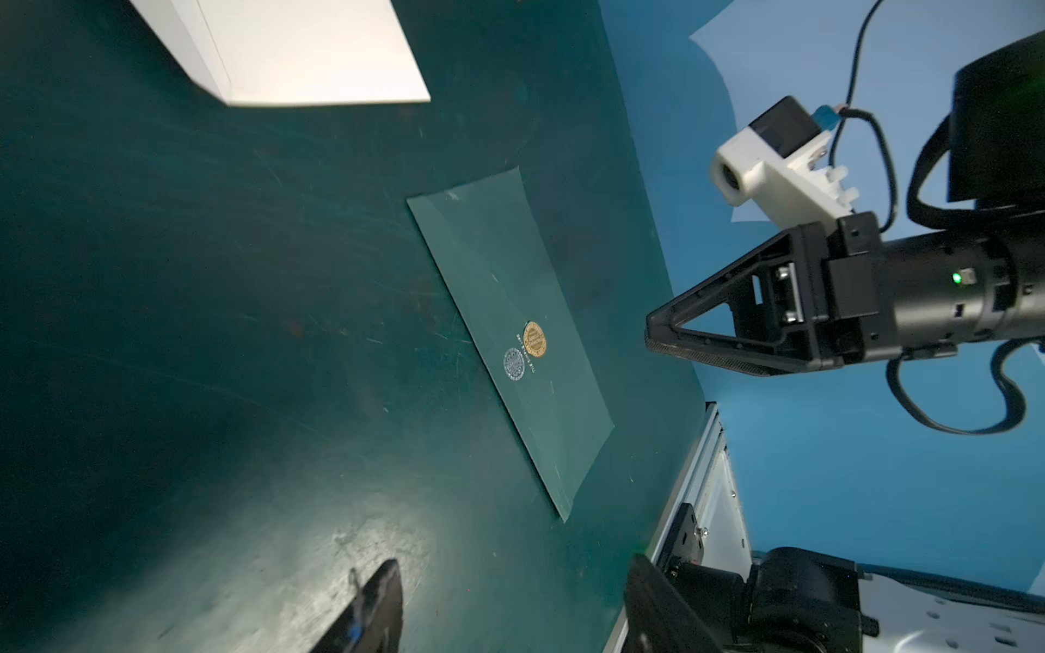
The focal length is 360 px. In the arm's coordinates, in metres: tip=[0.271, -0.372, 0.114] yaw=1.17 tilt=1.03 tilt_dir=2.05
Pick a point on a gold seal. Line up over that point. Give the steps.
Gold seal: at (535, 343)
Where the gripper would land: (354, 521)
Error right in the image ~ 0.116 m
Error up in the image ~ 0.098 m
Image right, in the arm's axes = (cos(yaw), sin(yaw)) = (cos(1.17), sin(1.17)) = (0.390, 0.921)
Image up, in the arm's axes = (-sin(yaw), cos(yaw)) = (-0.921, 0.390)
Move = error right * image right + error up * image up = 0.116 * (0.390, 0.921) + 0.098 * (-0.921, 0.390) = (-0.045, 0.145) m
Goal = tip + move = (0.271, -0.372) + (-0.045, 0.145) = (0.226, -0.227) m
Length of the move = sqrt((-0.045)**2 + 0.145**2) = 0.152 m
Lined up before moving (within 0.02 m)? 0.152 >= 0.02, so no
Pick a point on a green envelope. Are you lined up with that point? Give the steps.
Green envelope: at (477, 225)
Where the gripper would land: (354, 521)
Error right in the image ~ 0.057 m
Error up in the image ~ 0.159 m
Image right, in the arm's axes = (cos(yaw), sin(yaw)) = (cos(1.17), sin(1.17)) = (0.390, 0.921)
Image up, in the arm's axes = (-sin(yaw), cos(yaw)) = (-0.921, 0.390)
Move = error right * image right + error up * image up = 0.057 * (0.390, 0.921) + 0.159 * (-0.921, 0.390) = (-0.124, 0.115) m
Goal = tip + move = (0.271, -0.372) + (-0.124, 0.115) = (0.147, -0.257) m
Length of the move = sqrt((-0.124)**2 + 0.115**2) = 0.169 m
Lined up (within 0.02 m)? 0.169 >= 0.02, so no
